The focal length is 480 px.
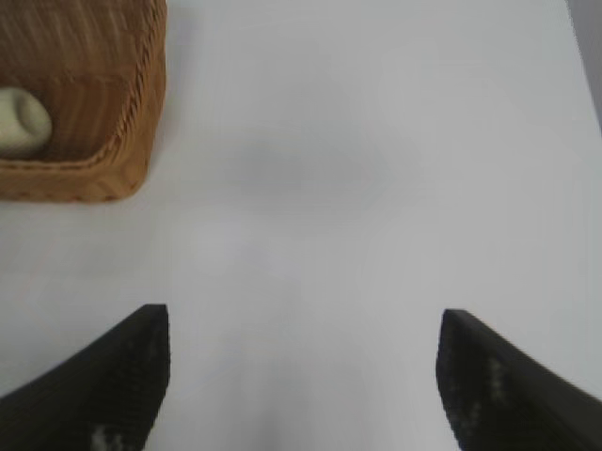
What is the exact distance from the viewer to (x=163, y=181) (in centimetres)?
39.9

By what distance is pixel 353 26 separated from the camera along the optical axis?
486 mm

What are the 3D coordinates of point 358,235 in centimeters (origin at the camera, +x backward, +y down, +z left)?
(-37.3, 1.6, -4.3)

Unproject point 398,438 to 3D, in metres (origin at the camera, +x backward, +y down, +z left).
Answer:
(-0.303, 0.139, -0.059)

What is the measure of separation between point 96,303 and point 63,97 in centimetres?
20.8

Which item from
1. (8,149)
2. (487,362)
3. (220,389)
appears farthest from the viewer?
(8,149)

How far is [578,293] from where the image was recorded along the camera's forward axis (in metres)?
0.347

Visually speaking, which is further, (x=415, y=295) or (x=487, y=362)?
(x=415, y=295)

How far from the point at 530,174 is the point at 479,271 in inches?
4.01

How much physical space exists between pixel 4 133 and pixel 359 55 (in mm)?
318

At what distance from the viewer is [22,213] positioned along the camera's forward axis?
0.389 metres

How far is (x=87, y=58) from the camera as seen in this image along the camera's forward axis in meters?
0.451

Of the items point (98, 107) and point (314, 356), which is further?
point (98, 107)

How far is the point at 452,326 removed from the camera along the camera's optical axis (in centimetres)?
11.2

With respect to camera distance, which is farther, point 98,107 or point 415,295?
point 98,107

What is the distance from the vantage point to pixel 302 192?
0.393 m

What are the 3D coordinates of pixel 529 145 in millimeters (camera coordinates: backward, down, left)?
(-412, -59, -191)

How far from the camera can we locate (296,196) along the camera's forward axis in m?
0.391

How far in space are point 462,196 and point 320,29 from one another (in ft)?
0.742

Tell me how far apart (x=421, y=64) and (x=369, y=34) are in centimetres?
6.3

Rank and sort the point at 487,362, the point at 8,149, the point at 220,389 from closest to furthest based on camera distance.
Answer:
the point at 487,362 < the point at 220,389 < the point at 8,149

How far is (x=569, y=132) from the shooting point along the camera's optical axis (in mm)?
419

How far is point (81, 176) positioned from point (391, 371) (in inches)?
9.61
